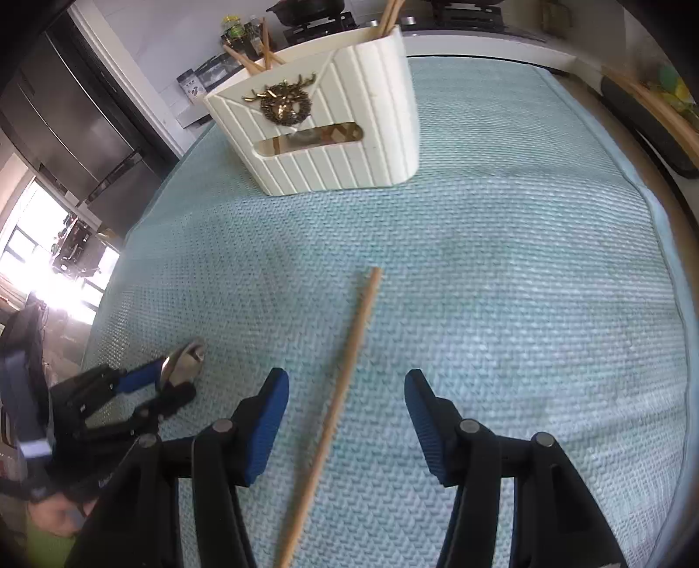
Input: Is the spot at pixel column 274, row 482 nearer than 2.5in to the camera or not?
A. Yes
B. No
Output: B.
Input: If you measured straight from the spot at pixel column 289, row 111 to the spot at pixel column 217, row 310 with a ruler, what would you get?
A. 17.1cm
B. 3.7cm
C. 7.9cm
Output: A.
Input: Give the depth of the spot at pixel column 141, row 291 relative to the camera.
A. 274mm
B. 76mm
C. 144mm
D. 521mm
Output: A.
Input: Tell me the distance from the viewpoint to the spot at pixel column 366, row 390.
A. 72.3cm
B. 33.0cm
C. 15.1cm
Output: C.
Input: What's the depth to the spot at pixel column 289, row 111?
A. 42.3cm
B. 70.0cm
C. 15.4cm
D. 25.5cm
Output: C.
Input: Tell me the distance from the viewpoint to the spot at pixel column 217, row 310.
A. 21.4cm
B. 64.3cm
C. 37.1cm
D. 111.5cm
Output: A.
